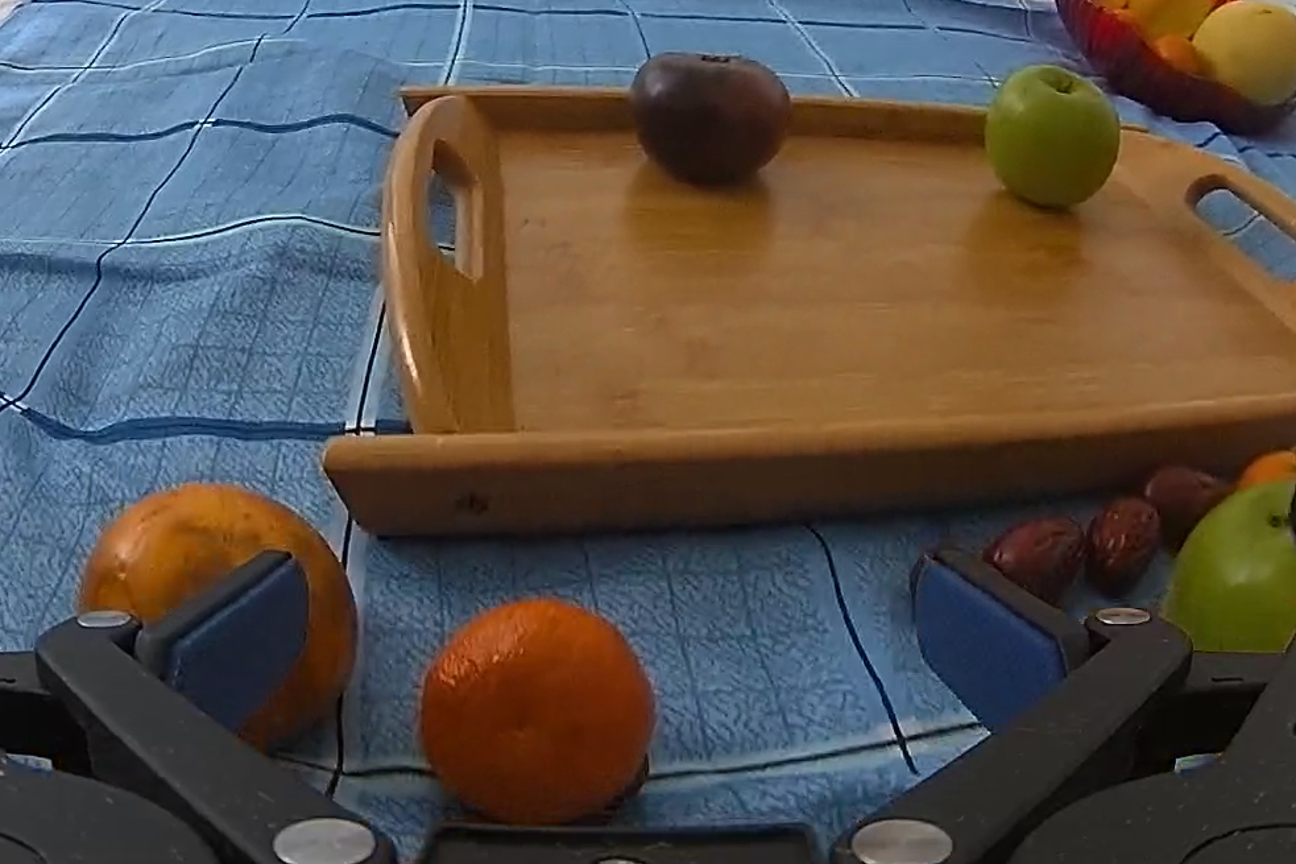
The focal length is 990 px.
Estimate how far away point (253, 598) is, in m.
0.116
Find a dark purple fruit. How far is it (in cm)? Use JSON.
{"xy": [711, 118], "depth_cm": 36.7}
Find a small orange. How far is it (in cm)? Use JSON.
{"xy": [535, 711], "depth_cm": 15.1}
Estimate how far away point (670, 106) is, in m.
0.370
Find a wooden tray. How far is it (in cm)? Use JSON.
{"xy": [889, 335], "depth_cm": 30.2}
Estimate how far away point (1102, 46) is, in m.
0.604
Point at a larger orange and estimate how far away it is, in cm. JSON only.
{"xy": [185, 537], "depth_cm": 15.9}
